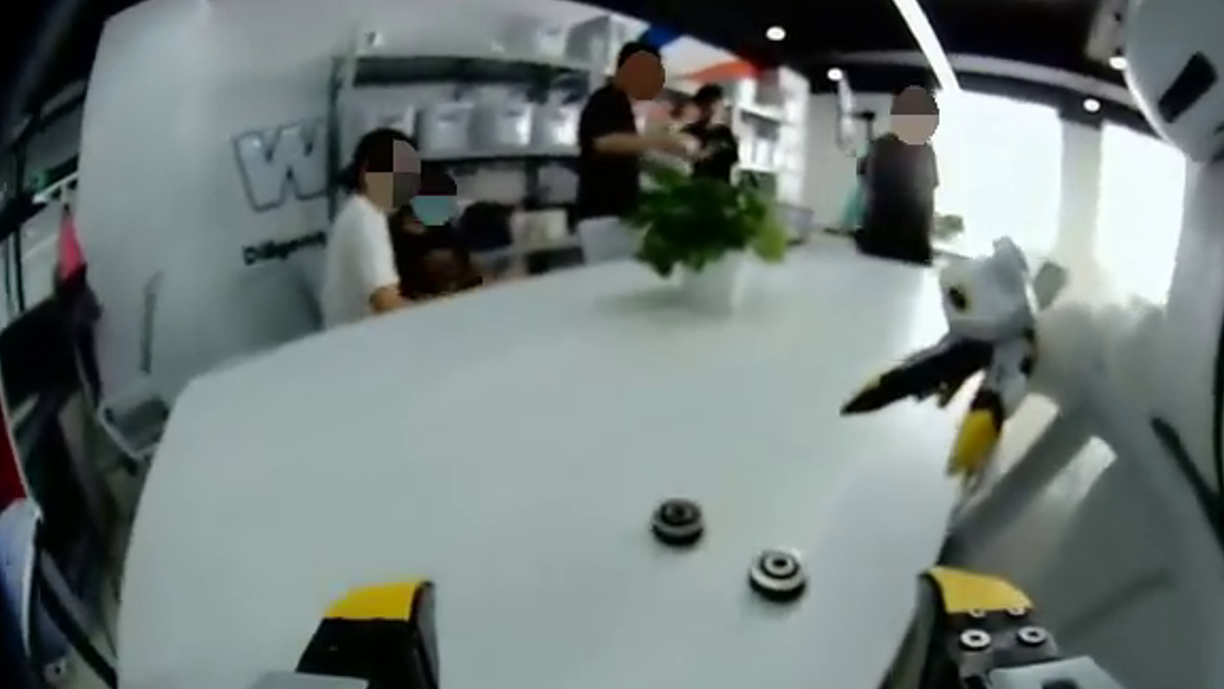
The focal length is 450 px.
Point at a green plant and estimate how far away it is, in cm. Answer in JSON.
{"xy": [691, 222], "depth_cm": 86.8}
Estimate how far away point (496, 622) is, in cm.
26.0
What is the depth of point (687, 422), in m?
0.521
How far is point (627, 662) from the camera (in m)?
0.240
